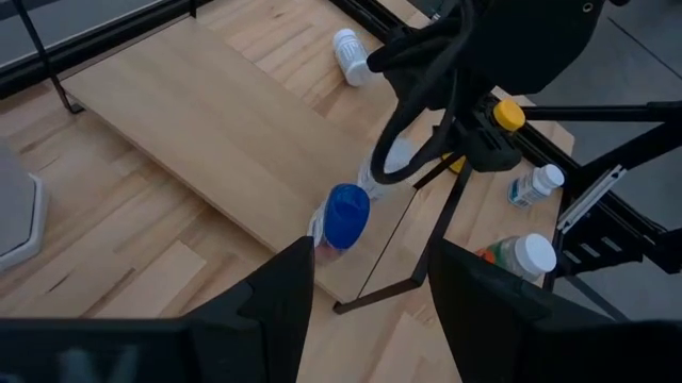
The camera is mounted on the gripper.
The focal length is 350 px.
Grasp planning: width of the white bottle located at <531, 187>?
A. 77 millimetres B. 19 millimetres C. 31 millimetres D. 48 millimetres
D
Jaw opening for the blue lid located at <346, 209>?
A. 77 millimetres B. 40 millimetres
B
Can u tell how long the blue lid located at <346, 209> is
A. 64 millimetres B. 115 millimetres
A
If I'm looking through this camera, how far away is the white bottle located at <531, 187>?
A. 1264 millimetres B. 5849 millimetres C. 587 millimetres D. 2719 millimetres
C
